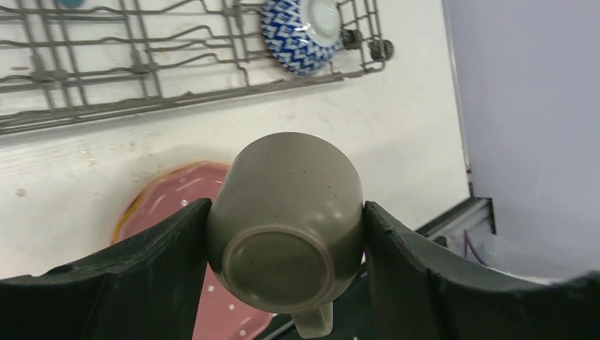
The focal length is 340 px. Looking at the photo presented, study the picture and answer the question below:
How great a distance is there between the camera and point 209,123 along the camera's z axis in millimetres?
403

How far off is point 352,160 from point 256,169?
430 millimetres

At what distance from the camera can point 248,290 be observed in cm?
11.9

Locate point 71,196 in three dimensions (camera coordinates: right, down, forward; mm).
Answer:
(-217, 25, 322)

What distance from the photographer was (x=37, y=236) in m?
0.31

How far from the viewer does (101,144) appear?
1.106ft

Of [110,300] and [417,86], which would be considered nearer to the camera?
[110,300]

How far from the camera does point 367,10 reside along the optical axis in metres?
0.44

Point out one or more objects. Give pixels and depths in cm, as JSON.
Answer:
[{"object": "tilted grey mug", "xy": [286, 203], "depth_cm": 11.3}]

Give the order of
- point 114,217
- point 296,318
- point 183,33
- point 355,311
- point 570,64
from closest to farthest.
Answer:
point 296,318 → point 114,217 → point 183,33 → point 355,311 → point 570,64

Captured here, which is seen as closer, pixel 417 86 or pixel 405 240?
pixel 405 240

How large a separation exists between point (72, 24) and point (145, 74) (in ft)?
0.25

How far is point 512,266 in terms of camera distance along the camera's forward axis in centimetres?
80.2

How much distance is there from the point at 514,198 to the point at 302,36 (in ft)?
2.06

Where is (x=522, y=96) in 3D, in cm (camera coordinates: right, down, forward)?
(45.3, -15.0, 68.9)

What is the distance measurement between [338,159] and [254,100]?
316 mm

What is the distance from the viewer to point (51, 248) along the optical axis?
0.31 metres

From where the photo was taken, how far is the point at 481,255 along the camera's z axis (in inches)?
31.57
